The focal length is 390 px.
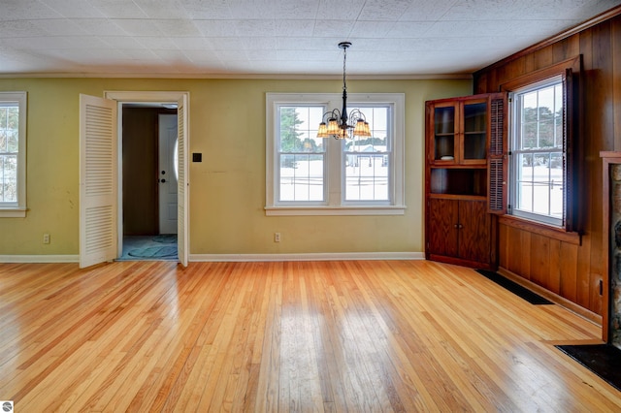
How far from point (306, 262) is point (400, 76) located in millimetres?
2867

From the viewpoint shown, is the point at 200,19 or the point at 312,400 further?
the point at 200,19

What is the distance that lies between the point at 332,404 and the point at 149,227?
6186mm

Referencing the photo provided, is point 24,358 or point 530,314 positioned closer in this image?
point 24,358

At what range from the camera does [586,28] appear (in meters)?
3.43

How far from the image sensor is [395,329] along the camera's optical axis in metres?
3.11

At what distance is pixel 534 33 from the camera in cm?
371

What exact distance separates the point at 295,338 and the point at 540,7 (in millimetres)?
3247

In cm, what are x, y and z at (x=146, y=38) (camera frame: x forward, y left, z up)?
(384, 162, 165)

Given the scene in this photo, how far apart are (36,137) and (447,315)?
5579 mm

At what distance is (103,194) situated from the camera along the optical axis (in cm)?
523

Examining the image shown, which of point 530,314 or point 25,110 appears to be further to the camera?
point 25,110

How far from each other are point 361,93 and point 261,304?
3.24m

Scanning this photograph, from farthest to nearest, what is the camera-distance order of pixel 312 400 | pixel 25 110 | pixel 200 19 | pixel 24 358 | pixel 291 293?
pixel 25 110
pixel 291 293
pixel 200 19
pixel 24 358
pixel 312 400

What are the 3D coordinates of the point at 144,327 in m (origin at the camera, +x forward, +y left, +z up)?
(3.14, 1.34, -0.97)

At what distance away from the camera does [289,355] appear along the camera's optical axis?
2.66 m

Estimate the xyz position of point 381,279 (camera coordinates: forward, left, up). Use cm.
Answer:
(453, -83, -85)

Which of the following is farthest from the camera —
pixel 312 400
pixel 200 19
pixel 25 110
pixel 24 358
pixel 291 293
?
pixel 25 110

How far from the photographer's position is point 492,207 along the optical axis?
469 cm

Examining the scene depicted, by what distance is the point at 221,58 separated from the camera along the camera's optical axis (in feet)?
14.9

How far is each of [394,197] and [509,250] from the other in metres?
1.61

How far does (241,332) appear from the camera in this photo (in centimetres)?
305

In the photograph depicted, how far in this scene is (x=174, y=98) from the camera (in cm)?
524
